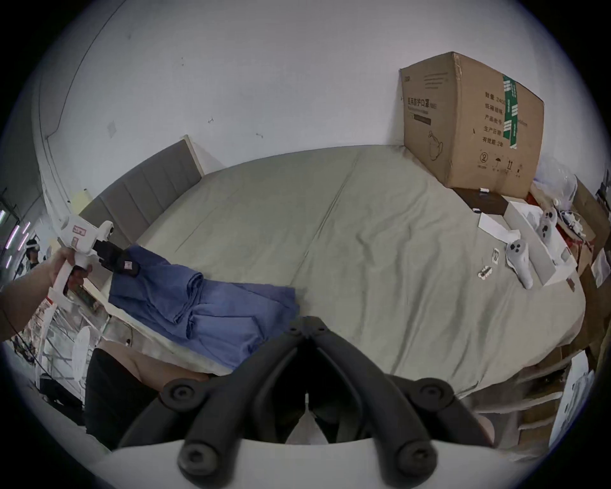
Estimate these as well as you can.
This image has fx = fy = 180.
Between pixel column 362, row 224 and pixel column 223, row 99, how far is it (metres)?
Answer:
1.218m
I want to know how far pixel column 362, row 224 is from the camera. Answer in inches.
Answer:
17.2in
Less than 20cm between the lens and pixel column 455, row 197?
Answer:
No
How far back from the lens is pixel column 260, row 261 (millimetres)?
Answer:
412mm
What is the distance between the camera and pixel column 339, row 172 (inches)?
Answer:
27.7in
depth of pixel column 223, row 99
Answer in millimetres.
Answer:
866mm
